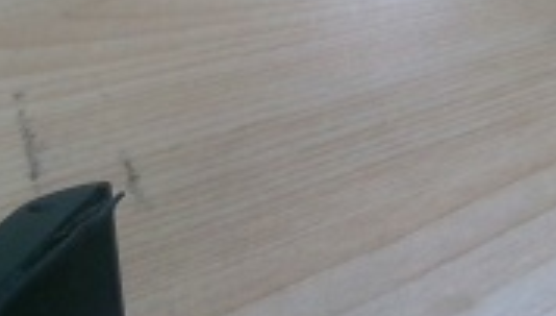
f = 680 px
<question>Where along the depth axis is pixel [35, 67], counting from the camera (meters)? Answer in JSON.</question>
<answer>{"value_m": 0.186}</answer>
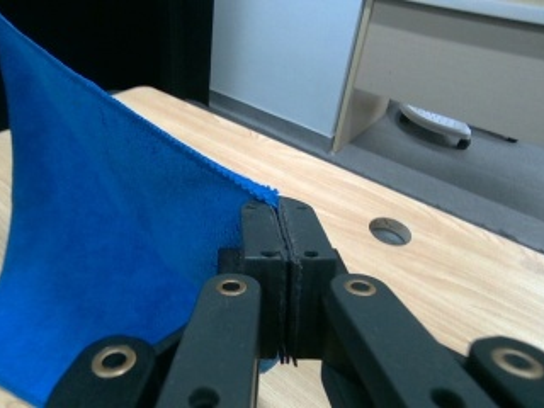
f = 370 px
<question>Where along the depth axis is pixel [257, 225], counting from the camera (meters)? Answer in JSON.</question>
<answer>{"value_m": 0.093}</answer>
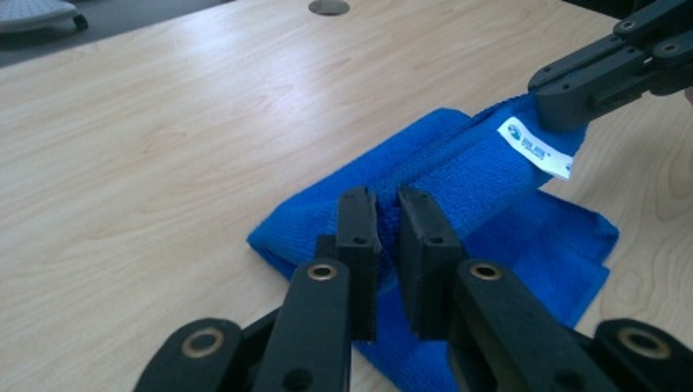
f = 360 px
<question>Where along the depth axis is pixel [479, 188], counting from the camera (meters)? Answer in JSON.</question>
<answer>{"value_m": 0.121}</answer>
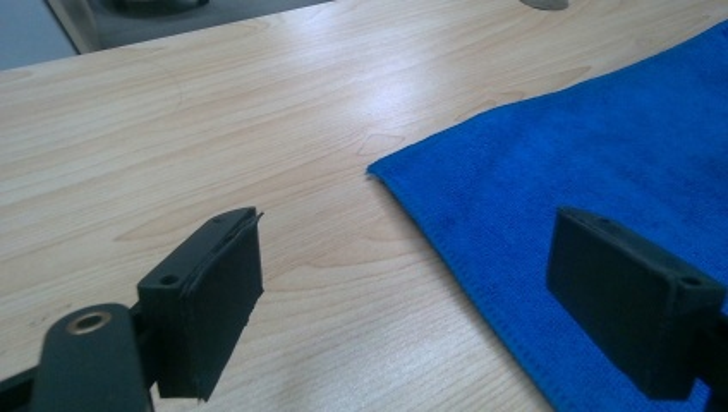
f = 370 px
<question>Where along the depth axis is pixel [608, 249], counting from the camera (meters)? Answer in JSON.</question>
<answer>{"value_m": 0.077}</answer>
